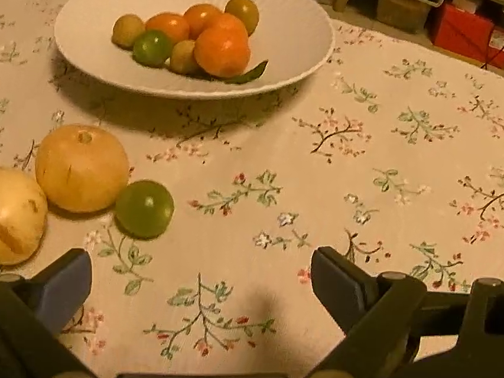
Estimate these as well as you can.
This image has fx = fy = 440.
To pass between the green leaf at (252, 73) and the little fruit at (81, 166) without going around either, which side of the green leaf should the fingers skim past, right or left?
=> left
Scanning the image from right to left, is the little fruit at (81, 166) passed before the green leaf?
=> no
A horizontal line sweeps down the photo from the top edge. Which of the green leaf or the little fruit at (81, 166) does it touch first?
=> the green leaf
